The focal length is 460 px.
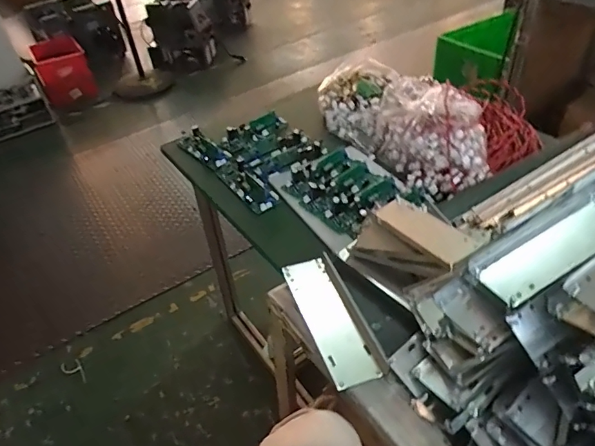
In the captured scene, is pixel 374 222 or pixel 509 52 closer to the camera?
pixel 374 222

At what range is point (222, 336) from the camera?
1.512m

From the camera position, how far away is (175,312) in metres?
1.641

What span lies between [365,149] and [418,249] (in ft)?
1.504

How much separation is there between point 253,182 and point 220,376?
73.1 cm

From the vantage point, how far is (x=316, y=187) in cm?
90.2

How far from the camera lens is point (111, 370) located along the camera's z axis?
145.0 cm

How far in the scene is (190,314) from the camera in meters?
1.643

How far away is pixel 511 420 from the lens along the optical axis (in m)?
0.459

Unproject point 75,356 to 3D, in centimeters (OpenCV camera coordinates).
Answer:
(-74.0, 44.6, 152.0)

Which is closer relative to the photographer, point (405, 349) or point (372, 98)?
point (405, 349)

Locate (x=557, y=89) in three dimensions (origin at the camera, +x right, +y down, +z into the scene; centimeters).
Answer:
(112.6, -57.7, 201.3)

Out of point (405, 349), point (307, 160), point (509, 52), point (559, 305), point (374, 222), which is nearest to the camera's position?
point (559, 305)

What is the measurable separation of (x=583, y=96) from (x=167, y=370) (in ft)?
6.487

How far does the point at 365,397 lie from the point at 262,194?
1.604 feet

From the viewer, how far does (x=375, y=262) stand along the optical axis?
66.7 cm

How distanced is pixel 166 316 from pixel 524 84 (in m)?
1.833

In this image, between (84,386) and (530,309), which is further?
(84,386)

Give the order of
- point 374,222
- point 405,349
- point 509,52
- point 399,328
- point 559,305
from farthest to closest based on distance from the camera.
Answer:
point 509,52 > point 374,222 > point 399,328 > point 405,349 > point 559,305

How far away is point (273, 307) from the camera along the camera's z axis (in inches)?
25.42

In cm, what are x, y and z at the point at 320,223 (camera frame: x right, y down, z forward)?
(4.3, 0.2, 86.6)

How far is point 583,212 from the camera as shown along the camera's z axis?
0.511m

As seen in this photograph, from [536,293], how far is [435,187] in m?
0.447
